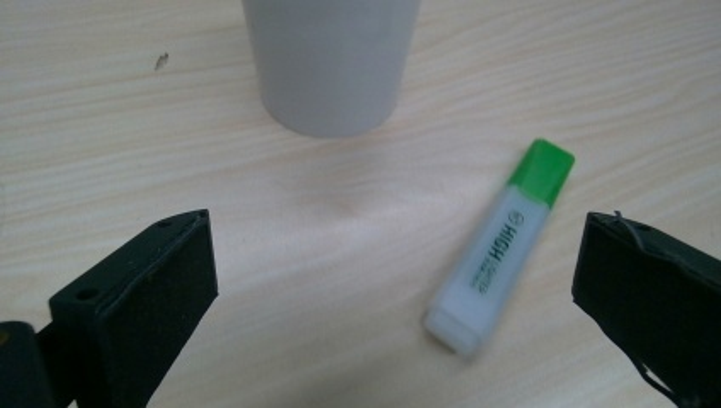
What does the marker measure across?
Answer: 0.023m
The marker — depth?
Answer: 0.146m
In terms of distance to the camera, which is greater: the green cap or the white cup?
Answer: The green cap
